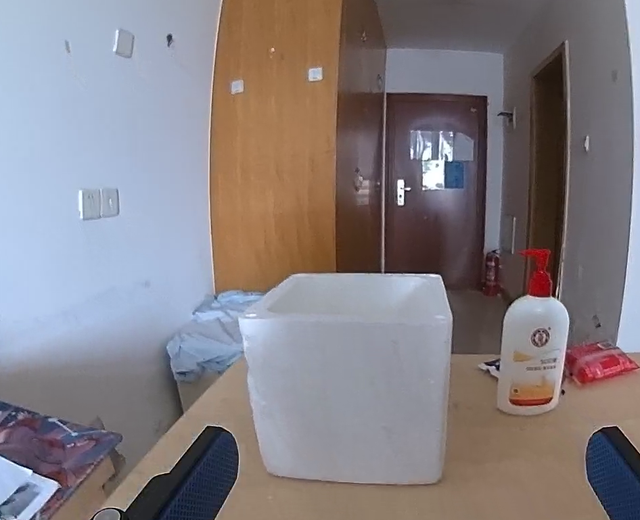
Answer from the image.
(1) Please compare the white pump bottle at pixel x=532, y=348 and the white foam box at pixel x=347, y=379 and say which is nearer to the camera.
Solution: The white foam box.
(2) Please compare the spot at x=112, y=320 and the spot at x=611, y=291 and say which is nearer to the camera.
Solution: The spot at x=112, y=320.
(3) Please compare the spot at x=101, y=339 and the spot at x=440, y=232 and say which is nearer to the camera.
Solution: The spot at x=101, y=339.
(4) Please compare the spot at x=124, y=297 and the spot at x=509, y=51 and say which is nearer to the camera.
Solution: The spot at x=124, y=297.
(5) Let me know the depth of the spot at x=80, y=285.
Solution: 41.8 inches.
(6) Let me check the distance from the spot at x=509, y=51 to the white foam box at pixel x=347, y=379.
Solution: 162.5 inches.
